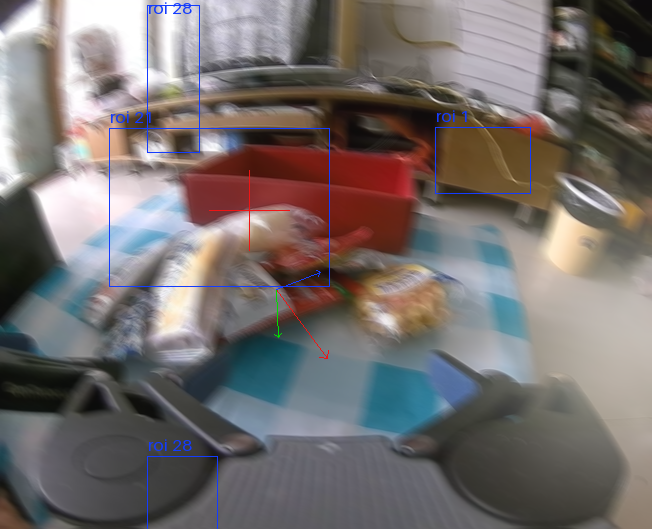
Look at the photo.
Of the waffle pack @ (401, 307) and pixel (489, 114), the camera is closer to the waffle pack @ (401, 307).
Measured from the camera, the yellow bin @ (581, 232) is 677 millimeters away.
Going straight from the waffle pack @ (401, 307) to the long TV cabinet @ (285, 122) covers 890 millimeters.
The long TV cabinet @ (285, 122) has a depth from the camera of 901 millimeters.
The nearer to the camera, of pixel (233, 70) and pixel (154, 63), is pixel (233, 70).
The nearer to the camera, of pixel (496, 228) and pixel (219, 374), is pixel (219, 374).
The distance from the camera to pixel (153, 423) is 55 millimeters.
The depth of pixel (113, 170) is 1494 millimeters.
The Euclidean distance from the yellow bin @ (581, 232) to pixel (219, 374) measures 1011 millimeters.
